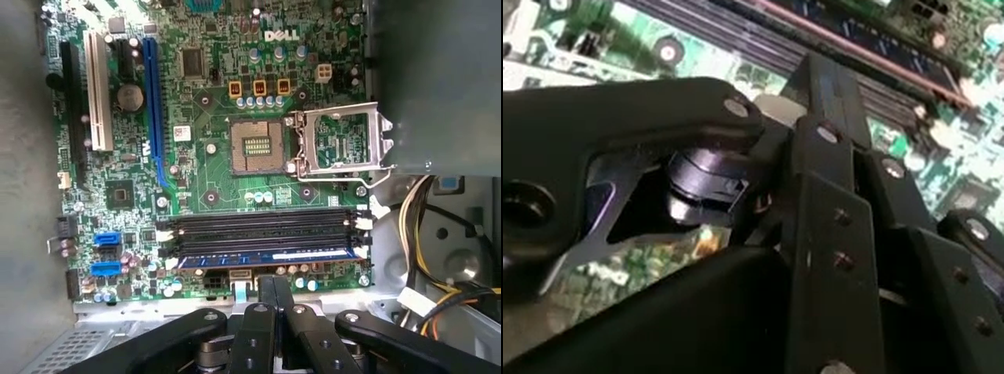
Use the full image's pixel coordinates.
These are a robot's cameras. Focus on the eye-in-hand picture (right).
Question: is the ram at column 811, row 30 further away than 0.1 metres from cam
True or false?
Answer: true

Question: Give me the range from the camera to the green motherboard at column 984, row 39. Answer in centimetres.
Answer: 22.3 centimetres

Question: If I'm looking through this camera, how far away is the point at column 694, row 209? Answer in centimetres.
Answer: 10.9 centimetres

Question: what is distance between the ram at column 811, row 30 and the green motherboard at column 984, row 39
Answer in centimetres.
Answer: 7.1 centimetres

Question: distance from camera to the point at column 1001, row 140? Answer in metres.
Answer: 0.257 metres

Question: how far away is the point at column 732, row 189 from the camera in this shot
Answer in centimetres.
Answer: 11.4 centimetres

